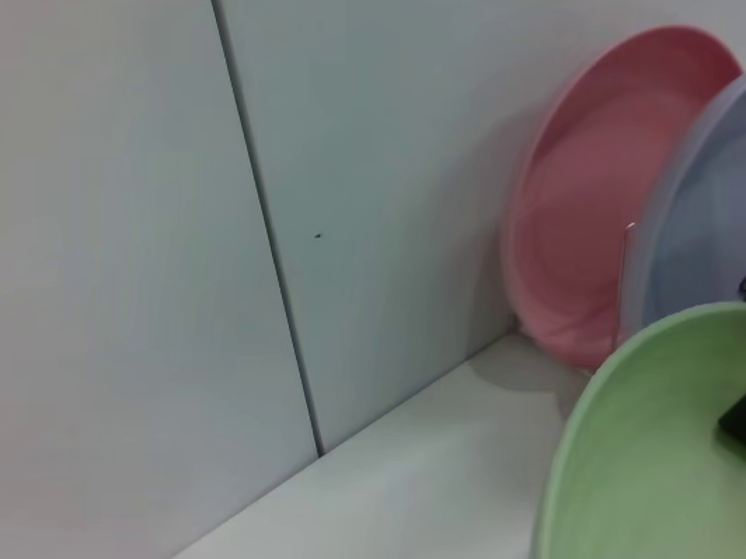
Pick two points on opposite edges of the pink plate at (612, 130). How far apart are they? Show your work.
Real span ~ 18.1 cm
Opposite edges: (530, 333), (673, 27)
Span in the image = sqrt((673 - 530)**2 + (333 - 27)**2) = 338 px
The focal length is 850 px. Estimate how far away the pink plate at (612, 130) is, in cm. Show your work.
Depth = focal length * real span / span in the image = 850 * 18.1 / 338 = 45.5 cm
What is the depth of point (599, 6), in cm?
50.0
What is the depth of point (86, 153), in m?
0.346
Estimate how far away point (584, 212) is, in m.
0.509
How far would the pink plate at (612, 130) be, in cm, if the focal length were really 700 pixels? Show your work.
Depth = focal length * real span / span in the image = 700 * 18.1 / 338 = 37.5 cm
